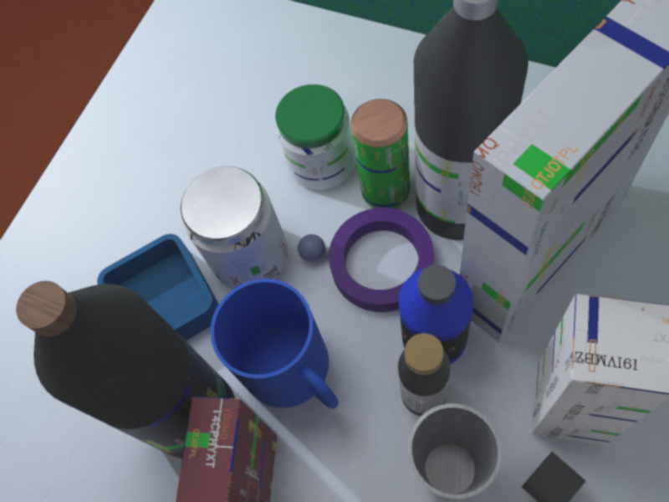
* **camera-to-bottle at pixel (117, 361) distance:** 18.4 inches.
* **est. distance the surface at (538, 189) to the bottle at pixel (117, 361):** 11.3 inches.
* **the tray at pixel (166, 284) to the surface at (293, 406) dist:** 7.6 inches.
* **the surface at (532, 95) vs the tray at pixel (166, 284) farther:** The tray at pixel (166, 284).
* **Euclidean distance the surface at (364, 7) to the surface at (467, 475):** 26.1 inches.
